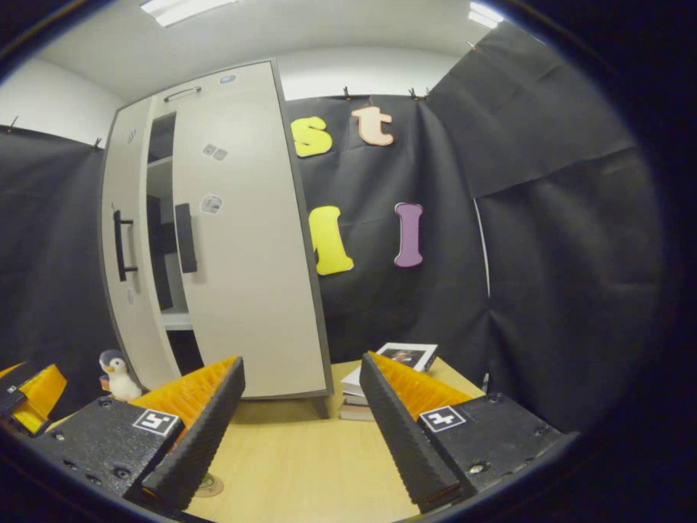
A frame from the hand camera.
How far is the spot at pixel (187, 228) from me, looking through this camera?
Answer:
41.3 cm.
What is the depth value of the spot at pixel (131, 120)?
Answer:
35.7 cm.
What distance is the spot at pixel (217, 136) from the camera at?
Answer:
43.0 cm.
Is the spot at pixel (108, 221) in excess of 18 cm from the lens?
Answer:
Yes.
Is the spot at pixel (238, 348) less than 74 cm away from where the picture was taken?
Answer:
Yes.
